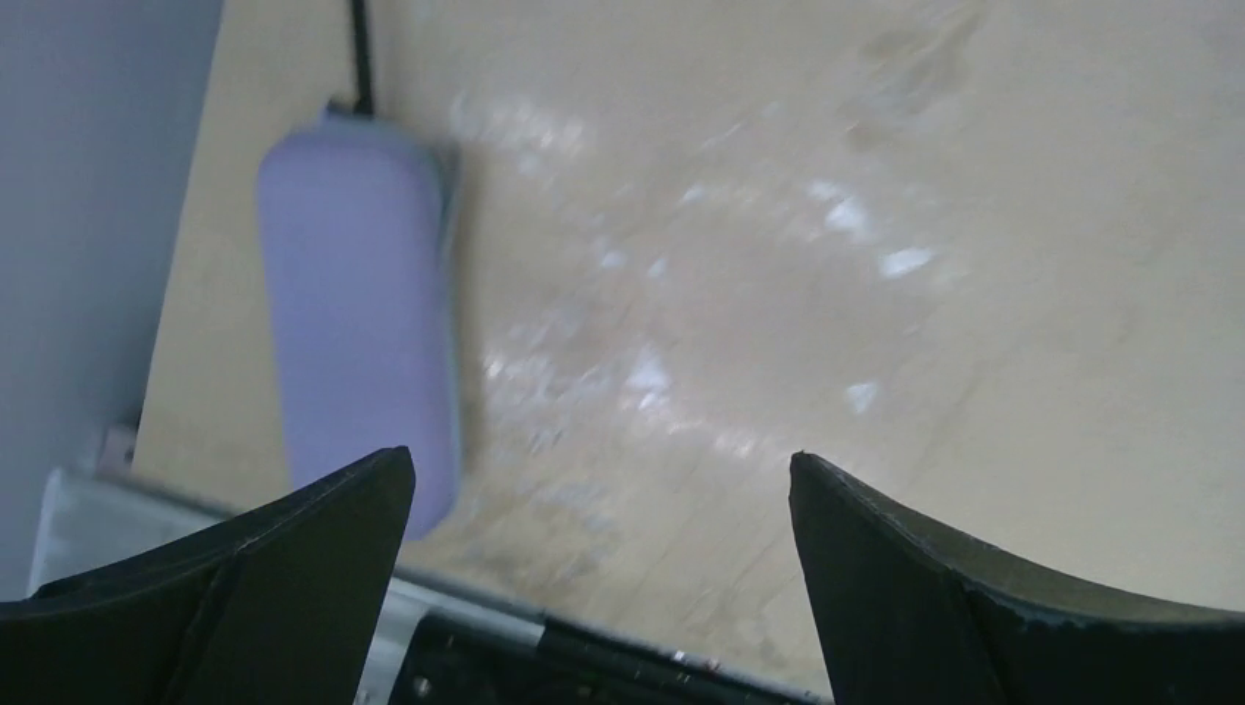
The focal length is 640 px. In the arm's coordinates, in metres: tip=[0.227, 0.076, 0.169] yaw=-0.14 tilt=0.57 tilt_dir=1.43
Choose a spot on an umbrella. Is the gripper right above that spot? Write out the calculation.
Umbrella: pixel (360, 309)
Where the gripper would land: (612, 314)
Gap right in the image ~ -0.101 m
Gap up in the image ~ 0.011 m
Image right, in the arm's axes = (cos(yaw), sin(yaw)) = (cos(-0.14), sin(-0.14)) = (0.990, -0.140)
Image up, in the arm's axes = (-sin(yaw), cos(yaw)) = (0.140, 0.990)
Move = gap right * image right + gap up * image up = -0.101 * (0.990, -0.140) + 0.011 * (0.140, 0.990) = (-0.098, 0.025) m
Target = tip + move = (0.227, 0.076) + (-0.098, 0.025) = (0.129, 0.101) m
Length of the move = sqrt((-0.098)**2 + 0.025**2) = 0.101 m
Lined up (within 0.02 m)? 0.101 >= 0.02, so no
